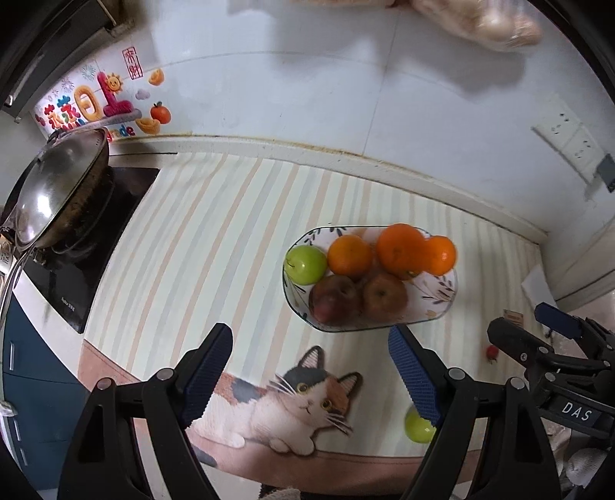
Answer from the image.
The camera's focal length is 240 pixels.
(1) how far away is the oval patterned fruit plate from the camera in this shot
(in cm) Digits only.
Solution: 34.0
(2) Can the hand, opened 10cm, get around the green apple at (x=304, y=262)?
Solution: Yes
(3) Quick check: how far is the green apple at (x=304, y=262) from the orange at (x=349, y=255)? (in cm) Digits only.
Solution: 6.1
